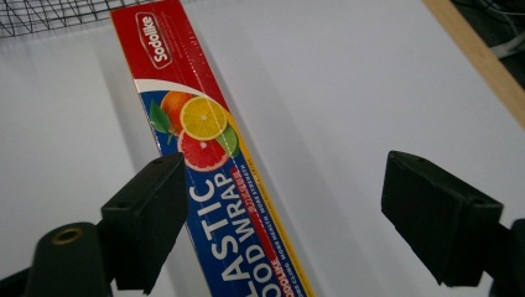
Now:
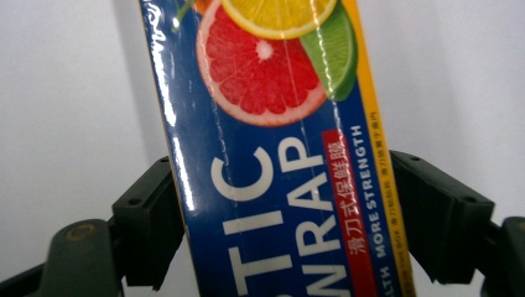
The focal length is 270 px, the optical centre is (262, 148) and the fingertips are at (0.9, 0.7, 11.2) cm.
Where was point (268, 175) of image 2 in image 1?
[212, 189]
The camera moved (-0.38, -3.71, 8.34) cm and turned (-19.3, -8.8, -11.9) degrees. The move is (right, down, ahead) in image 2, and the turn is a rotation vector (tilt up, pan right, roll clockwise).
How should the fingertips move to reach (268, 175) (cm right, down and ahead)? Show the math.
Match in image 1: (212, 189)
Lens distortion: small
Without the rotation = (212, 189) rotated by (19.3, 8.8, 11.9) degrees = (256, 91)
Disparity in y = 91 - 175 = -84 px
Pixels from centre = 91 - 148 = -57 px
Depth = (focal length * move down - pixels from centre * move ahead) / disparity = (270 * (-3.71) - (-57) * 8.34) / (-84) = (-1001.7 - (-475.38)) / (-84) = -526.32 / (-84) = 6.3 cm
Right of the camera = (x - centre x) * depth / focal length = (268 - 262) * 6.3 / 270 = 0.1 cm
Down from the camera = (y - centre y) * depth / focal length = (175 - 148) * 6.3 / 270 = 0.6 cm
Offset = (right, down, depth) - fingertips = (0.1, 0.6, 6.3) - (0.9, 0.7, 11.2) = (-0.8, -0.1, -4.9) cm
If I closed now, would that point be between the fingertips? maybe
